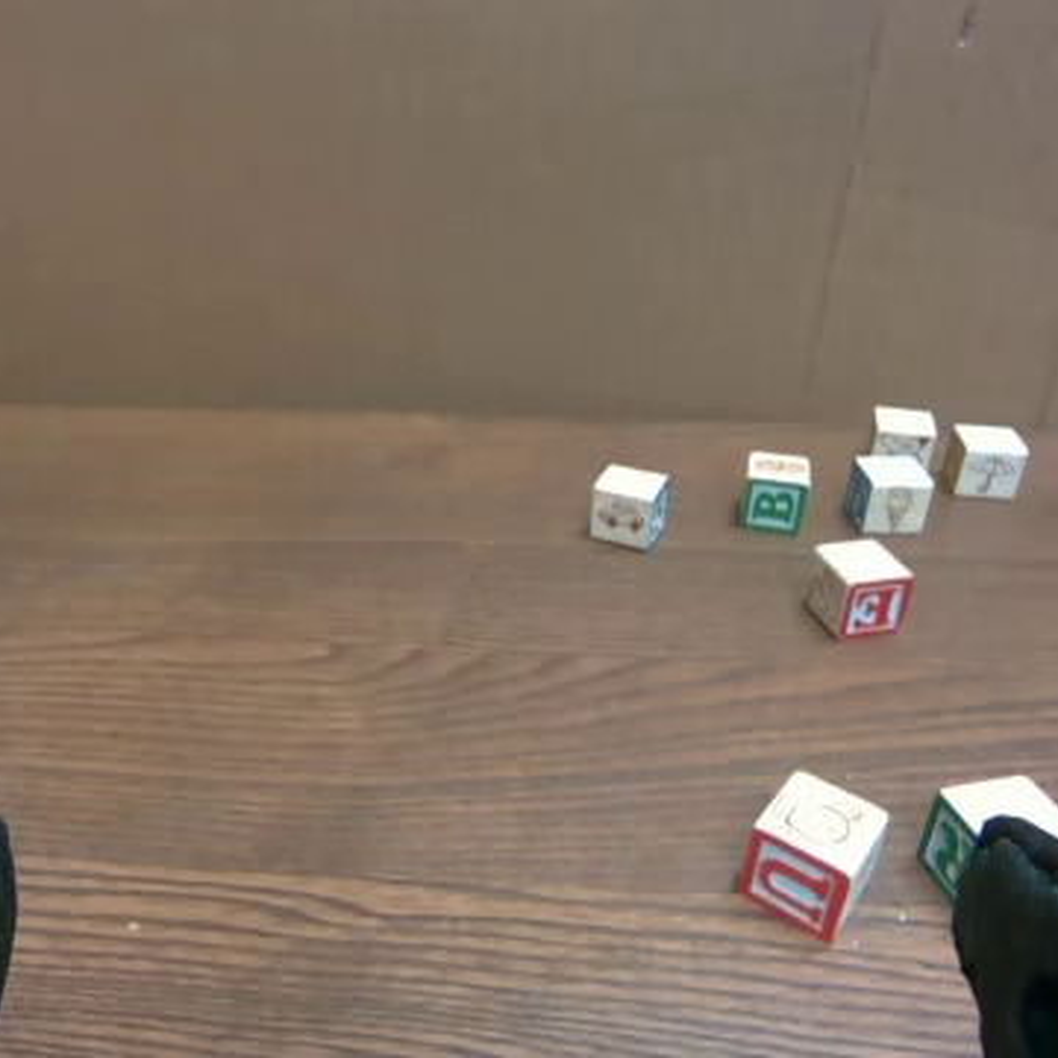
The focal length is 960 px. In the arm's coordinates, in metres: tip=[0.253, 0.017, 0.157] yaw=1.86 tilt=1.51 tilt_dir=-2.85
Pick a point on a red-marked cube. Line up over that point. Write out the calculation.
Red-marked cube: at (815, 856)
Going straight down, the gripper lands: below the image
Gap right in the image: about 0.105 m
Gap up in the image: about 0.125 m
Image right, in the arm's axes = (cos(yaw), sin(yaw)) = (cos(1.86), sin(1.86)) = (-0.285, 0.958)
Image up, in the arm's axes = (-sin(yaw), cos(yaw)) = (-0.958, -0.285)
Move = gap right * image right + gap up * image up = 0.105 * (-0.285, 0.958) + 0.125 * (-0.958, -0.285) = (-0.150, 0.065) m
Target = tip + move = (0.253, 0.017) + (-0.150, 0.065) = (0.103, 0.082) m
Length of the move = sqrt((-0.150)^2 + 0.065^2) = 0.163 m
Lined up to begin with (within 0.02 m)? 0.163 >= 0.02, so no
